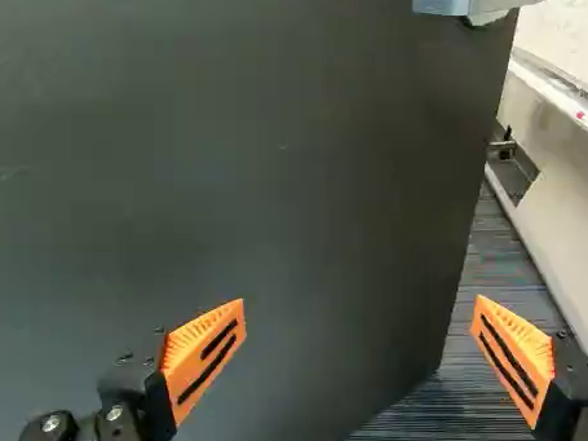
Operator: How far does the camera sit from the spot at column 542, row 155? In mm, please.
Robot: 1448
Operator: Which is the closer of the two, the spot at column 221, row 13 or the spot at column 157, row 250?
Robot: spot at column 221, row 13
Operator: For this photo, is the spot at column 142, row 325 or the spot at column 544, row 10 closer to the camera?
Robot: spot at column 142, row 325
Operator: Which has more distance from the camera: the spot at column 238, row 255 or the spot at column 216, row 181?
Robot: spot at column 238, row 255
